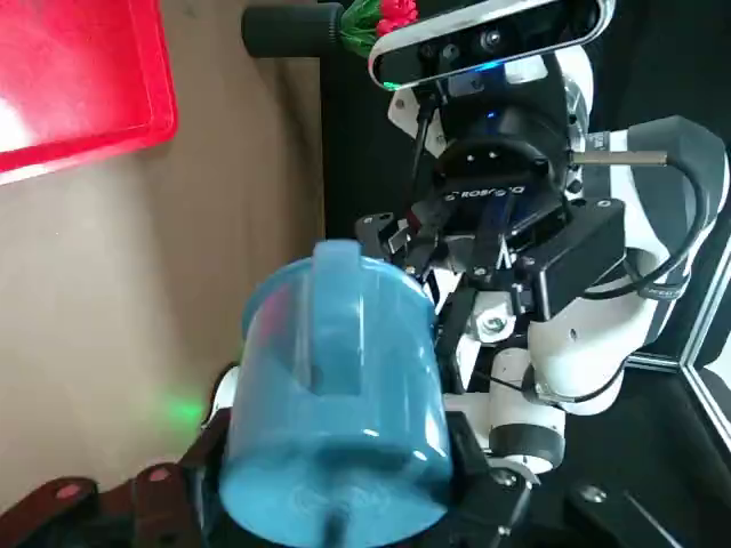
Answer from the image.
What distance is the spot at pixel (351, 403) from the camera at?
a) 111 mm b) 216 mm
a
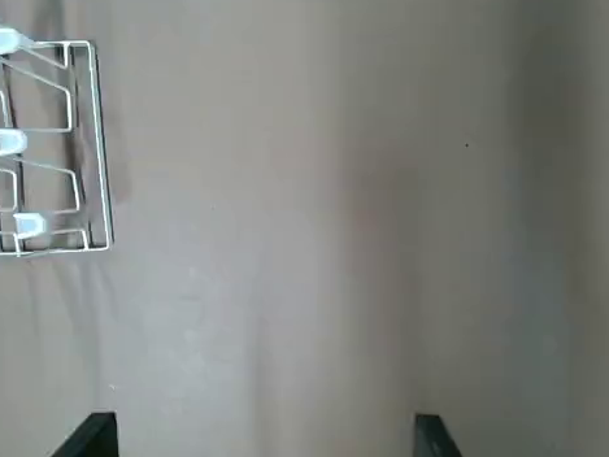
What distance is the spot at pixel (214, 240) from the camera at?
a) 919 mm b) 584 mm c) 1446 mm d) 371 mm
b
